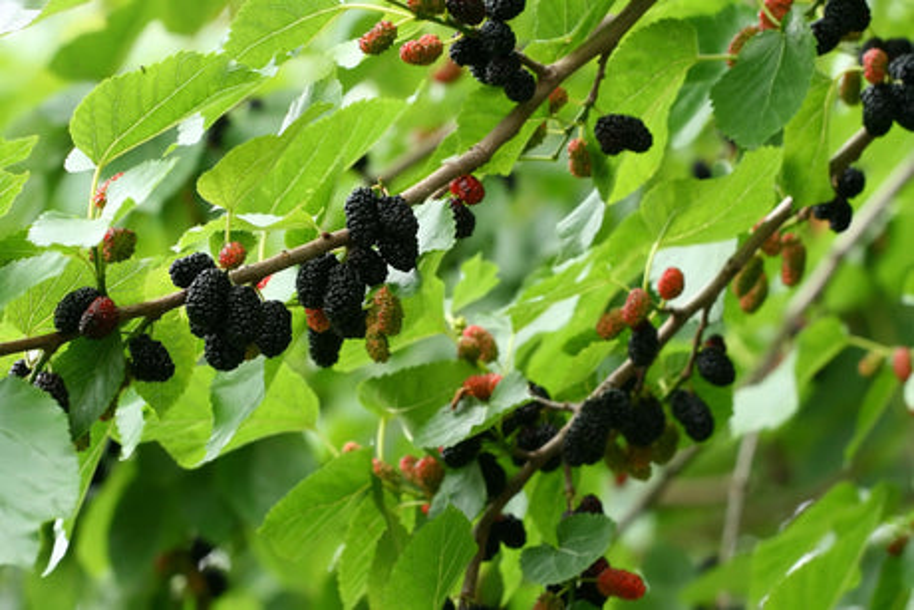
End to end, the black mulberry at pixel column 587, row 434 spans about 0.9 inches.
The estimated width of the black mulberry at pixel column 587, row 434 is 0.5 inches.
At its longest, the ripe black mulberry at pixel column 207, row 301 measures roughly 0.7 inches.
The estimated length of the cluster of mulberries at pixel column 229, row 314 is 1.5 inches.
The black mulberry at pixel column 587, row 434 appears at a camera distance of 24.0 inches.
